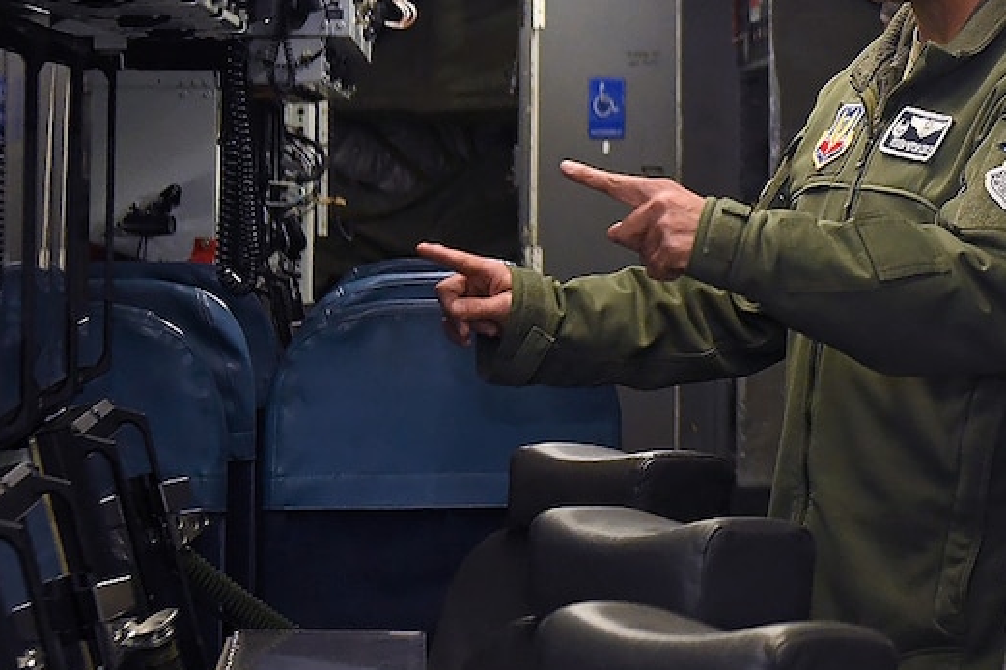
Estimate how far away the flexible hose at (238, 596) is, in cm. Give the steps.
Edges: (181, 548), (291, 630)
Actual size ≈ 24.4 cm
Apparent size = sqrt((291 - 181)^2 + (630 - 548)^2) = 137 px
Focal length ≈ 1840 px
Distance = focal length * actual size / apparent size = 1840 * 24.4 / 137 = 327.7 cm
